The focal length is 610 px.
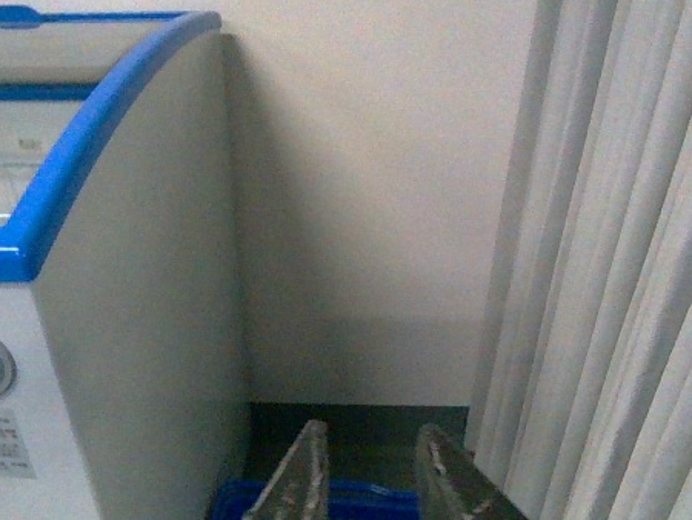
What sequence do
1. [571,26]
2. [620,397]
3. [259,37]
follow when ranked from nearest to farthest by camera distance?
[620,397] → [571,26] → [259,37]

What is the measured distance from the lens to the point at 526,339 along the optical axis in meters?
0.734

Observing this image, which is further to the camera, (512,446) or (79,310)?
(512,446)

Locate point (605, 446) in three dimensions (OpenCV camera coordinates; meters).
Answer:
(0.210, 0.152, 0.495)

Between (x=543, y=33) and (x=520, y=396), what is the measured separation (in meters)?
0.431

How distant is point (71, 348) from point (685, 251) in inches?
16.18

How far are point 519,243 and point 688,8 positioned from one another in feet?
1.257

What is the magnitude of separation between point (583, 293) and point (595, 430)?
0.122 m

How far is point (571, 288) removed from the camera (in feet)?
1.959

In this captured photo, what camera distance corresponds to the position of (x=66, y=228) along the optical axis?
0.392 metres

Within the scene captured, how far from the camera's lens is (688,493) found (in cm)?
42.5

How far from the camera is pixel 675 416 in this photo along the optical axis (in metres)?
0.422

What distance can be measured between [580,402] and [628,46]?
30.4cm

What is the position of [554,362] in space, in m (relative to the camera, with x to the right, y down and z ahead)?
(0.216, 0.107, 0.638)

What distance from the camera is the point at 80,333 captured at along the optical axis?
415mm

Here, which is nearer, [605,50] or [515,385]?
[605,50]

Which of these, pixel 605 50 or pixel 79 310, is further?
pixel 605 50

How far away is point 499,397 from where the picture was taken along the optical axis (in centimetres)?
80.1

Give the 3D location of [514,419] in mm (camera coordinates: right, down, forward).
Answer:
(216, 205, 783)

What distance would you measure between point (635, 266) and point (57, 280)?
1.379 ft

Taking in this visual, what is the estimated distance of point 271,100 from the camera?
0.822 metres

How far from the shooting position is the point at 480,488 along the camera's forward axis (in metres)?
0.079

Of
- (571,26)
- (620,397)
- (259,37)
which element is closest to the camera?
(620,397)
